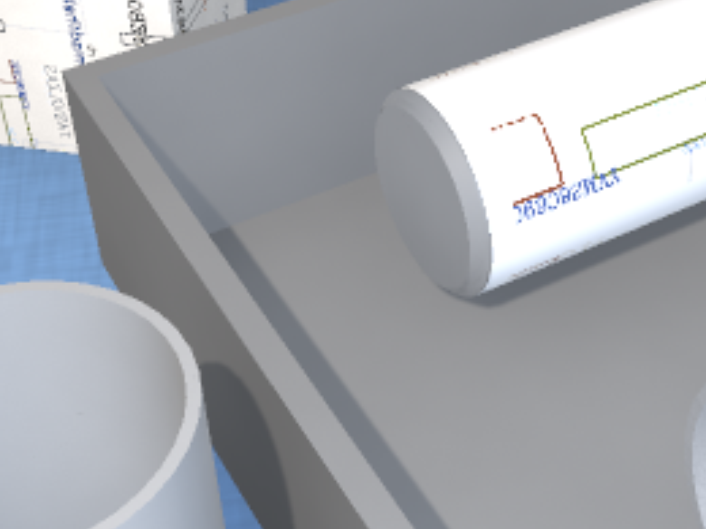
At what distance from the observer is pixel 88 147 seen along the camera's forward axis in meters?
0.441

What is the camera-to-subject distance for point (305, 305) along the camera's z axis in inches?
18.26

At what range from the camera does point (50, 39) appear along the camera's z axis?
0.497 meters

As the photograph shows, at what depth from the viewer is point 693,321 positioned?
449 millimetres

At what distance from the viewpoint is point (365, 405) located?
432 millimetres

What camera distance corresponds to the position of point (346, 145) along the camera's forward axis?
496 mm

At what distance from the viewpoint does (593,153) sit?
16.90 inches

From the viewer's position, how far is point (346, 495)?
31.7cm

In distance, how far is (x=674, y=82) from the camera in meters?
0.440
